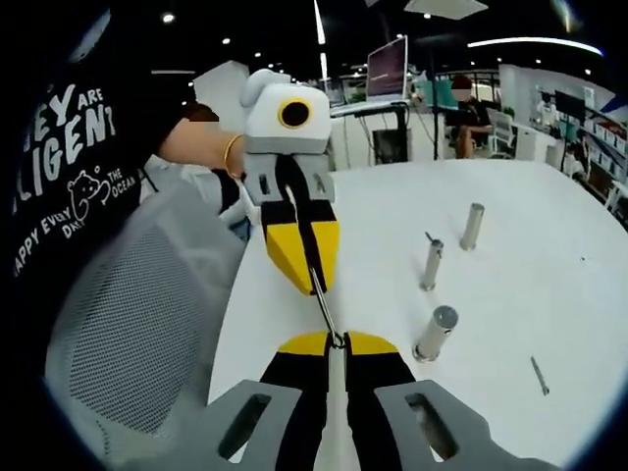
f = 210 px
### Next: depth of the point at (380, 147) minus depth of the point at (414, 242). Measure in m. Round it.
The point at (380, 147) is more remote from the camera than the point at (414, 242) by 1.82 meters.

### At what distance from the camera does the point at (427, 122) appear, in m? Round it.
The distance between the camera and the point at (427, 122) comes out to 1.67 meters.

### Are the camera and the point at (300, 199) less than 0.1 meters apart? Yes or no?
No

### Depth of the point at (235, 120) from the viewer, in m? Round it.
Relative to the camera, the point at (235, 120) sits at a depth of 3.22 meters.

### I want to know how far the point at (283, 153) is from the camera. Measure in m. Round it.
The point at (283, 153) sits 0.17 meters from the camera.

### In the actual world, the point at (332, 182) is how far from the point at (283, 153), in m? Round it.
The straight-line distance between the point at (332, 182) and the point at (283, 153) is 0.05 meters.

